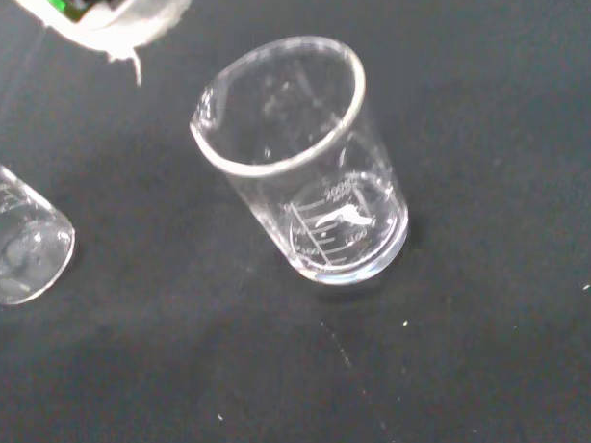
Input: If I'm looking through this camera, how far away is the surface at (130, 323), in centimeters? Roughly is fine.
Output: Around 31 centimeters
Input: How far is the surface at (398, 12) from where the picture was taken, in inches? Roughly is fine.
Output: Around 15 inches
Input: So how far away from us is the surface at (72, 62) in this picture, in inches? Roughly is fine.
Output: Around 18 inches
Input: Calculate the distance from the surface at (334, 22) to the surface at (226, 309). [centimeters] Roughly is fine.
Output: Around 21 centimeters
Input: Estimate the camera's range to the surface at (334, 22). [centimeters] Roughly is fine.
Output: Around 38 centimeters
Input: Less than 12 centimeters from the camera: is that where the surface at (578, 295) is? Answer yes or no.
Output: No
